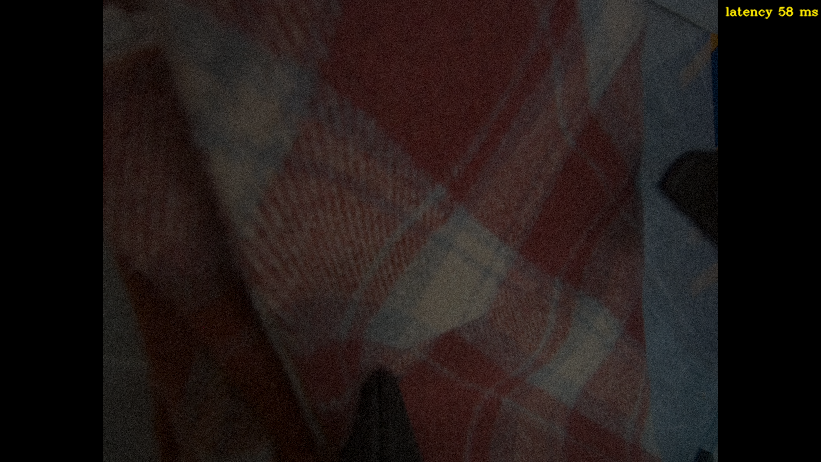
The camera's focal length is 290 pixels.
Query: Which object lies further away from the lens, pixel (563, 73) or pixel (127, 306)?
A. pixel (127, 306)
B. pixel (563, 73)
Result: B
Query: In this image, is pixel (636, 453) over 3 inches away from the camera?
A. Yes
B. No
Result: A
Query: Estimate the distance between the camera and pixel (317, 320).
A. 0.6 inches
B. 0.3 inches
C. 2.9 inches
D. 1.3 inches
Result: C
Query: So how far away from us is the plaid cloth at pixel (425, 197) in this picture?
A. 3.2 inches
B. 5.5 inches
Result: A
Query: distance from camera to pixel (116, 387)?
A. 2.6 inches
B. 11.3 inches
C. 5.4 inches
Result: A
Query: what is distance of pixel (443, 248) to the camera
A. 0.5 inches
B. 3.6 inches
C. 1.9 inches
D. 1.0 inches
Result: B
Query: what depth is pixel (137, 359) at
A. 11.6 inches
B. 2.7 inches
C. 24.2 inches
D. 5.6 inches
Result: B
